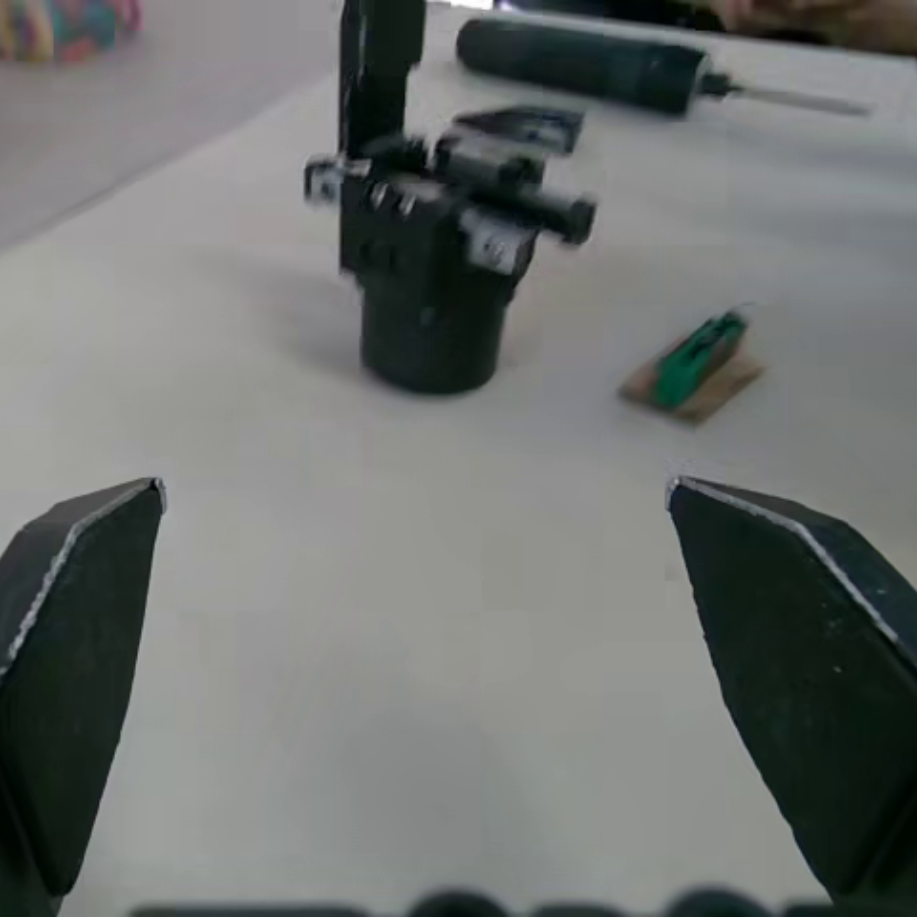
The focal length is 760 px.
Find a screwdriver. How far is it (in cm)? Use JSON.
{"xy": [646, 75], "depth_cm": 47.6}
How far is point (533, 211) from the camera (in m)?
0.216
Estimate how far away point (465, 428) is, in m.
0.244
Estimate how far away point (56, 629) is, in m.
0.068
